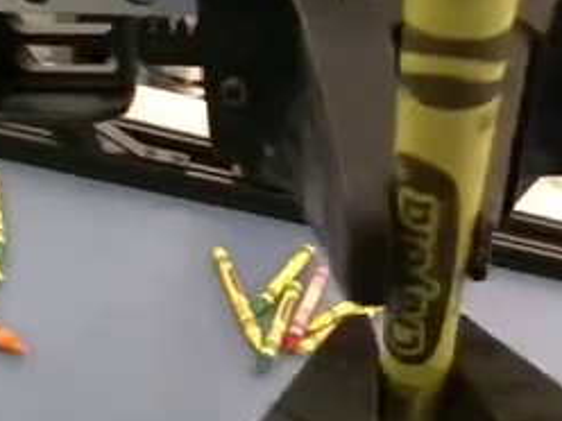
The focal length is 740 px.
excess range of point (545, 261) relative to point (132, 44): 43 cm
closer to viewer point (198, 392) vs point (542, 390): Point (542, 390)
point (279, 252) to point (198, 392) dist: 16 cm
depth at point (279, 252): 52 cm
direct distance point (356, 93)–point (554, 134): 6 cm
